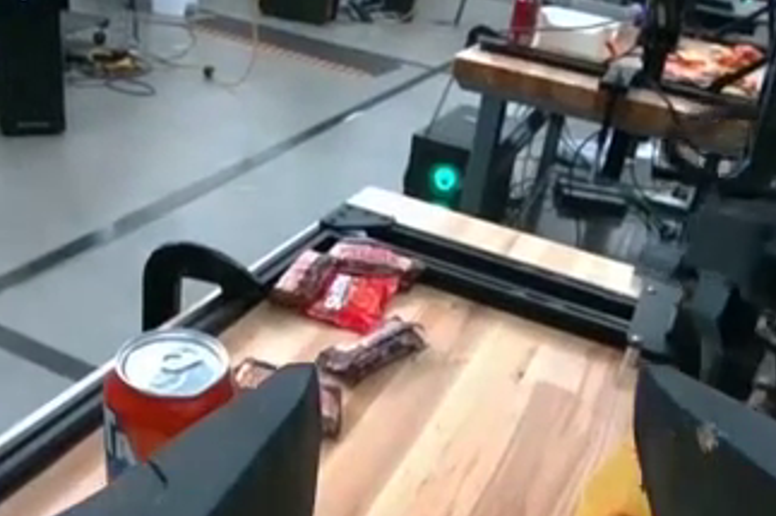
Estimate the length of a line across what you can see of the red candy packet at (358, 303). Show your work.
Real size: about 6.3 cm
Edge pixels: (316, 301), (388, 305)
Apparent size = sqrt((388 - 316)^2 + (305 - 301)^2) = 72 px
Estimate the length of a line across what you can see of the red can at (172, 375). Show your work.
Real size: about 6.7 cm
Edge pixels: (103, 425), (216, 344)
Apparent size = sqrt((216 - 103)^2 + (425 - 344)^2) = 139 px
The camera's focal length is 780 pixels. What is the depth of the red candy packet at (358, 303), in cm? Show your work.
Depth = focal length * real size / apparent size = 780 * 6.3 / 72 = 68.2 cm
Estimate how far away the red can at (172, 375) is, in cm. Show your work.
Depth = focal length * real size / apparent size = 780 * 6.7 / 139 = 37.6 cm
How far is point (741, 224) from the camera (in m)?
0.386
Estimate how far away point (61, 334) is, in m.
2.043
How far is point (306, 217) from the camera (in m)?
2.943
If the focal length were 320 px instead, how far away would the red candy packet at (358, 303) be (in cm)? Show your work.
Depth = focal length * real size / apparent size = 320 * 6.3 / 72 = 28.0 cm
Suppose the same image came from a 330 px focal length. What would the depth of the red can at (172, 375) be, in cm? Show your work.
Depth = focal length * real size / apparent size = 330 * 6.7 / 139 = 15.9 cm
